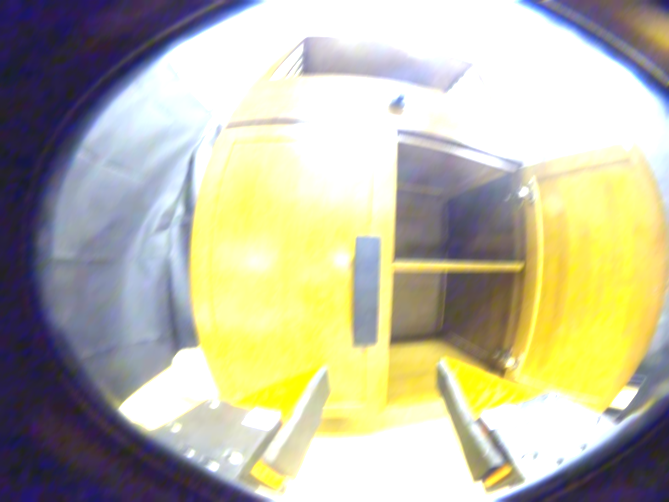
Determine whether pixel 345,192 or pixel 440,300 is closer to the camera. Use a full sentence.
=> In the depth comparison of pixel 345,192 and pixel 440,300, the closer one is pixel 345,192.
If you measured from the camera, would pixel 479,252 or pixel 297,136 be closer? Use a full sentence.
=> Of pixel 479,252 and pixel 297,136, nearest the camera position is pixel 297,136.
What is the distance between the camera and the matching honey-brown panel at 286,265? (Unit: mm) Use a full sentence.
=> Looking through the camera, the matching honey-brown panel at 286,265 is about 71 millimeters away.
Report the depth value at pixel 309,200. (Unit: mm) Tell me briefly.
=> The picture puts pixel 309,200 at a depth of 71 millimeters.
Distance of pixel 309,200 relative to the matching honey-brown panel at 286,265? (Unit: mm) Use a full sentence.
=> Pixel 309,200 lies at a distance from the matching honey-brown panel at 286,265 of about 25 millimeters.
